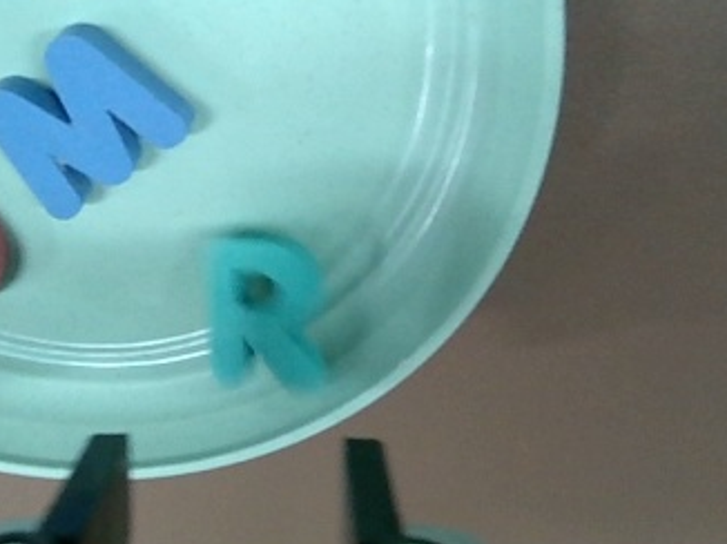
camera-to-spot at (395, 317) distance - 187 mm.
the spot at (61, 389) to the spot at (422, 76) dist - 116 mm.
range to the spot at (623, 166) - 189 mm.
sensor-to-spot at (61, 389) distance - 209 mm.
